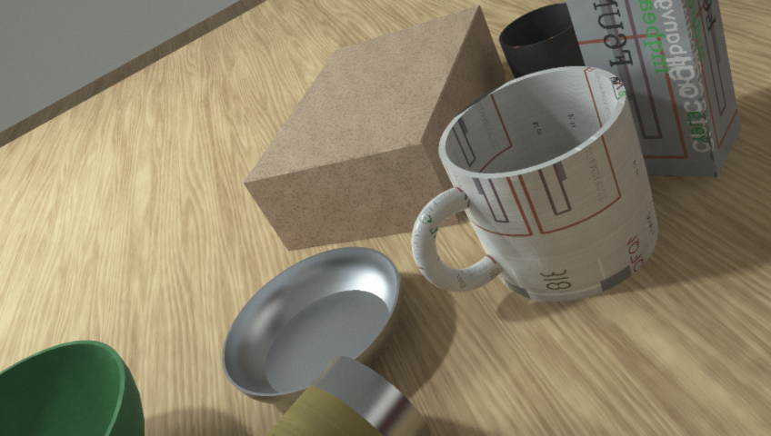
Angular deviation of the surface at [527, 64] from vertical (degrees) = 2
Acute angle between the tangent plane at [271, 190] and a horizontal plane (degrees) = 90
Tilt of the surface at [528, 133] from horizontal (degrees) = 89
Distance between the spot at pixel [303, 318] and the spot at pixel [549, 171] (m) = 0.16
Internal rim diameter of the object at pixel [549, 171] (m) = 0.07
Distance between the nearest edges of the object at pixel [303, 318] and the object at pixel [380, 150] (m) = 0.03
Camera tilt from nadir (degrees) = 59
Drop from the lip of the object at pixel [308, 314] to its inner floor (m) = 0.02
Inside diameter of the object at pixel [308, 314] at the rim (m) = 0.09
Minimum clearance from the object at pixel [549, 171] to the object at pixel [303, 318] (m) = 0.02
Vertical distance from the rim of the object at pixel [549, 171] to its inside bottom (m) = 0.07
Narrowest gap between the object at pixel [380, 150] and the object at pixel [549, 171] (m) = 0.03
